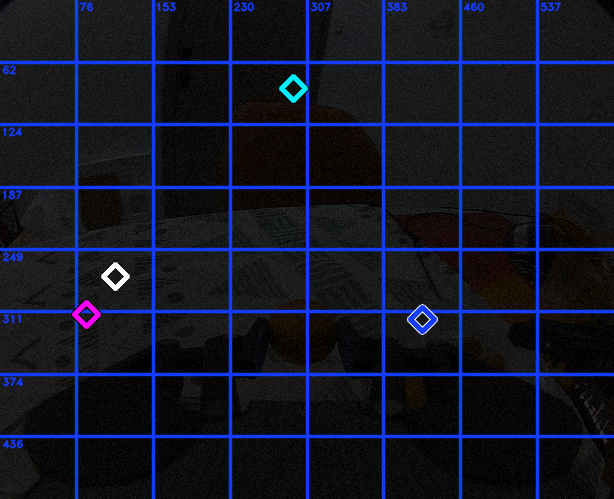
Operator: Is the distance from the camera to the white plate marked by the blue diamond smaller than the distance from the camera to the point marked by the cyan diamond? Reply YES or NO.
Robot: YES
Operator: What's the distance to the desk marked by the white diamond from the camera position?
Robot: Relative to the camera, the desk marked by the white diamond sits at a depth of 0.268 meters.
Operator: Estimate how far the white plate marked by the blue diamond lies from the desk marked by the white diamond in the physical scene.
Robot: The white plate marked by the blue diamond lies at a distance from the desk marked by the white diamond of about 0.325 meters.
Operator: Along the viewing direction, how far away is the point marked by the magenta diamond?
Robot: The depth of the point marked by the magenta diamond is 0.218 meters.
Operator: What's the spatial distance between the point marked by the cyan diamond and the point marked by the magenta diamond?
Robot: Going straight from the point marked by the cyan diamond to the point marked by the magenta diamond covers 1.597 meters.
